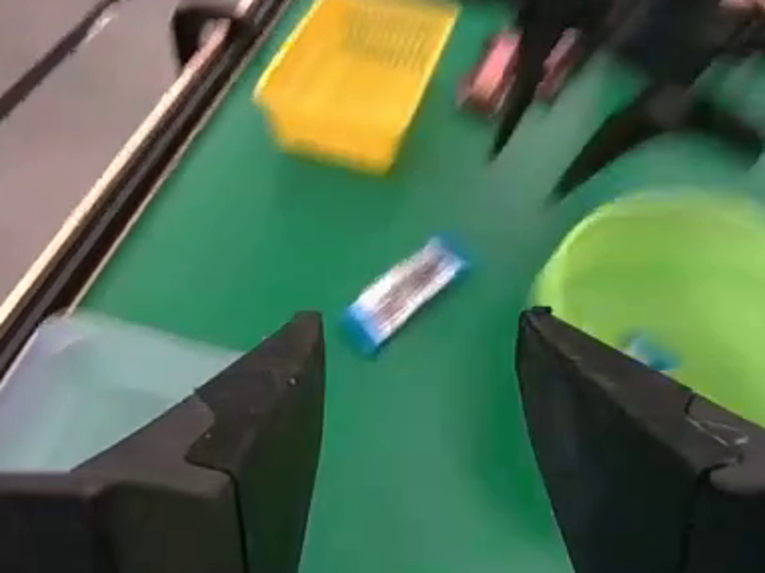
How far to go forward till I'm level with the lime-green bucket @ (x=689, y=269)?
The lime-green bucket @ (x=689, y=269) is 8.9 in ahead.
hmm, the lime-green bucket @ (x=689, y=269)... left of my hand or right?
right
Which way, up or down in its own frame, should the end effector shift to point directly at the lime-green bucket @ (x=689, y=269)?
It's down.
